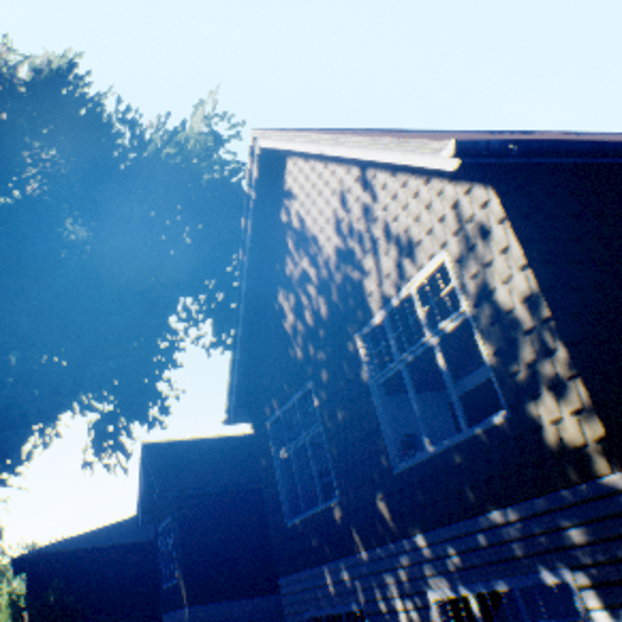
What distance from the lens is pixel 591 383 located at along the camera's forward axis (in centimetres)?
749

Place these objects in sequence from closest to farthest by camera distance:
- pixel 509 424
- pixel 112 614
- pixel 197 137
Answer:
1. pixel 509 424
2. pixel 197 137
3. pixel 112 614

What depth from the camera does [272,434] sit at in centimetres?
1567

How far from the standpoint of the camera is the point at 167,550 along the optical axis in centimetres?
2933

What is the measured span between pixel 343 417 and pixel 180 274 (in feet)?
65.3

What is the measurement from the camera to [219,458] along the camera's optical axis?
27.6m

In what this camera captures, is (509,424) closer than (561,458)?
No

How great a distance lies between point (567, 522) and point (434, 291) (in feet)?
32.9

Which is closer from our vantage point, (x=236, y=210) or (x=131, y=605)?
(x=236, y=210)

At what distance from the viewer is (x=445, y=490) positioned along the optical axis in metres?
9.76

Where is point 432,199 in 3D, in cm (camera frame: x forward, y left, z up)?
(926, -152, 149)

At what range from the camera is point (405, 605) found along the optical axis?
36.1ft

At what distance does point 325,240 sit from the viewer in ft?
40.3

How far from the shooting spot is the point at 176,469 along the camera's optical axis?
26.4 metres

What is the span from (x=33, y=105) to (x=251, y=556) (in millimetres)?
21774

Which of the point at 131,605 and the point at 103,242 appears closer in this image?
the point at 103,242

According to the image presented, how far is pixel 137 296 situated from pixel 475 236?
86.5ft

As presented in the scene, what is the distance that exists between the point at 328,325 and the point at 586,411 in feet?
18.4

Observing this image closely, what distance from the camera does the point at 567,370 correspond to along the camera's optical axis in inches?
299

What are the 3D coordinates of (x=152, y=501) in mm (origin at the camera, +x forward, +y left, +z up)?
(29494, 6681, -7620)

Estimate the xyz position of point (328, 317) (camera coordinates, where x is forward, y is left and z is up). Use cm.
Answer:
(1249, -22, -3)

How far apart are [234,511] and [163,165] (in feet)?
50.1

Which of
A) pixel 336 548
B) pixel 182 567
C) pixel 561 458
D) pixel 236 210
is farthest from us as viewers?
pixel 236 210
